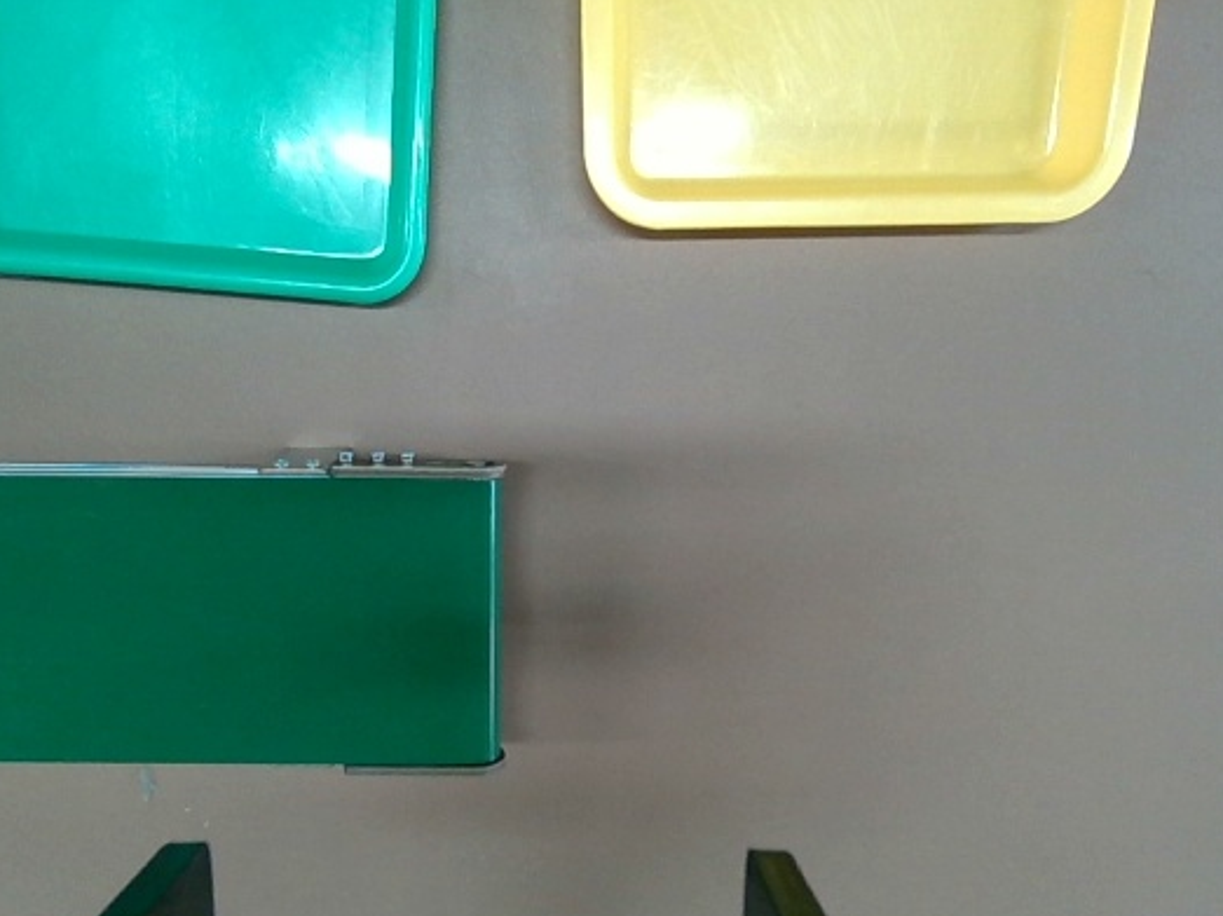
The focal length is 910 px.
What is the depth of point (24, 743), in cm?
45.1
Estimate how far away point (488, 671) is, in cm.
45.6
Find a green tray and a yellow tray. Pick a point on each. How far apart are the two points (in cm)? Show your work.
Green tray: pixel (298, 614), depth ≈ 44.1 cm
Yellow tray: pixel (746, 99), depth ≈ 44.7 cm
Offset in the image plane ≈ 33.6 cm
Depth offset = 44.7 - 44.1 = 0.6 cm
Total distance = √(offset in the image plane² + depth offset²) = √(33.6² + 0.6²) = 33.6 cm
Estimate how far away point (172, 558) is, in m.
0.431
